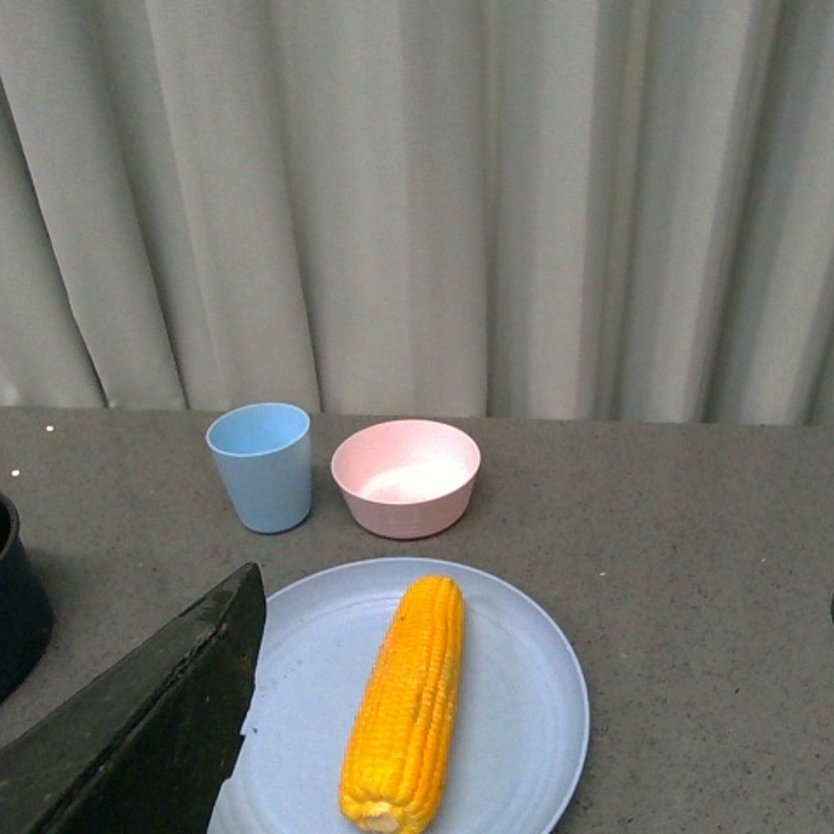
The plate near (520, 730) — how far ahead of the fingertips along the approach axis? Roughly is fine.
17 cm forward.
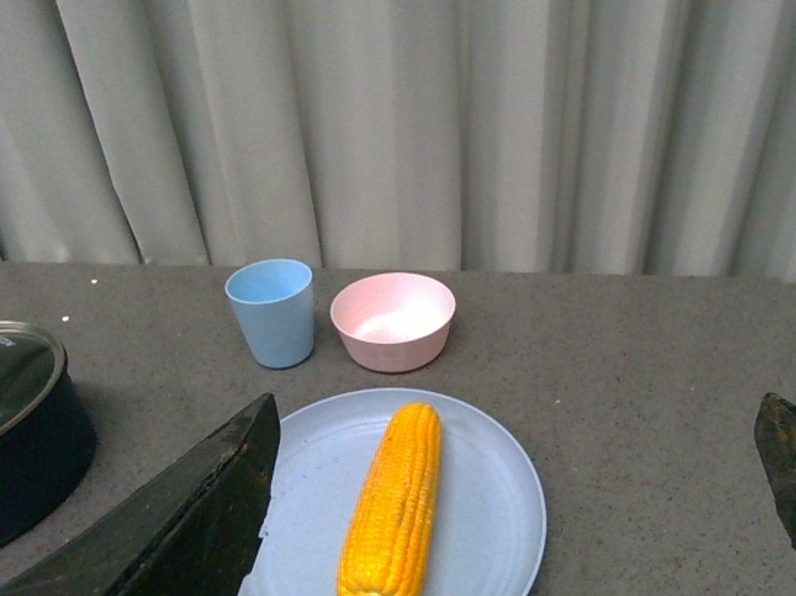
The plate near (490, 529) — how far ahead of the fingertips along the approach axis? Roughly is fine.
17 cm forward.
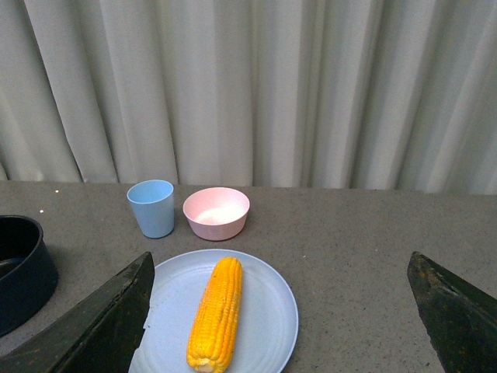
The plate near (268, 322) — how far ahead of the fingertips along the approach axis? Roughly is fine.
18 cm forward.
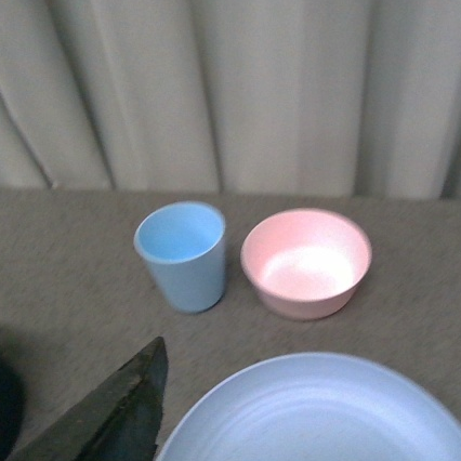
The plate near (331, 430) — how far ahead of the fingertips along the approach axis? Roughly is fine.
13 cm forward.
